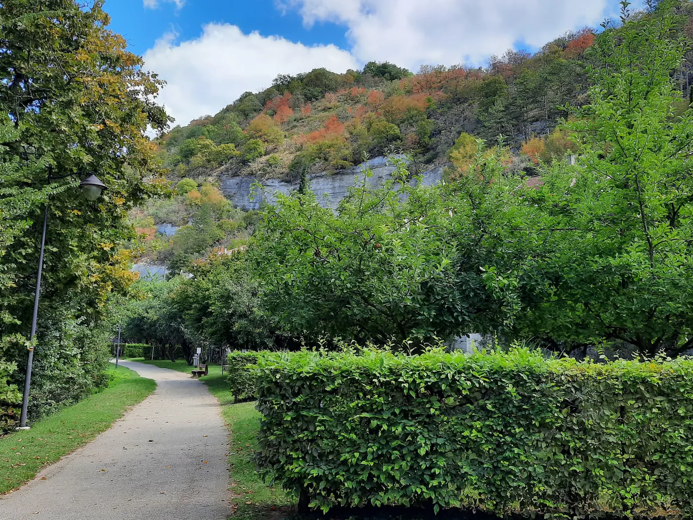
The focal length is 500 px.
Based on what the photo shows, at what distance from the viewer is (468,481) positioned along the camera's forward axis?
465 cm

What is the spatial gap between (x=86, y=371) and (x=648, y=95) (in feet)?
66.5

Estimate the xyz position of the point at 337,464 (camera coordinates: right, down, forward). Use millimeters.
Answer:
(-82, 2029, 4917)

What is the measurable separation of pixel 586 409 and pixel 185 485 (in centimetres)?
563

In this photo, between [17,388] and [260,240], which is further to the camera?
[17,388]

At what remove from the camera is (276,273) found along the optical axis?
26.9 ft

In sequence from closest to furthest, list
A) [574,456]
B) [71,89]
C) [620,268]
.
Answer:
[574,456] < [620,268] < [71,89]

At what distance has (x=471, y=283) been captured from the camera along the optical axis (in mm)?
7087

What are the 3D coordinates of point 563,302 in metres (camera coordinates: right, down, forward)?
(3.36, 0.65, 7.48)

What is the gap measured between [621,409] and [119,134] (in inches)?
487

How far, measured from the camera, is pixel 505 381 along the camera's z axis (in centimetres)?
471

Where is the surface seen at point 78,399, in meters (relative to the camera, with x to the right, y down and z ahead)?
(-9.42, 4.94, 18.00)

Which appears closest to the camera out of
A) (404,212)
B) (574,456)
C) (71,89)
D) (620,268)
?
(574,456)

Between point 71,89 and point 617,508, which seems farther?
point 71,89

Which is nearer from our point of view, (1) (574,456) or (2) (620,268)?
(1) (574,456)

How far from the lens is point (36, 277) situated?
503 inches

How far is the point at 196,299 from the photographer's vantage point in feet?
101

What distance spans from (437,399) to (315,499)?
5.25 feet

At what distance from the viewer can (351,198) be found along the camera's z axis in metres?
9.07

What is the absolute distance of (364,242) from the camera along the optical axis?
295 inches

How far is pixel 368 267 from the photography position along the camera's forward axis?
282 inches

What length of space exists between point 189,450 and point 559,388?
25.4 feet

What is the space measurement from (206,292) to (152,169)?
1519 centimetres
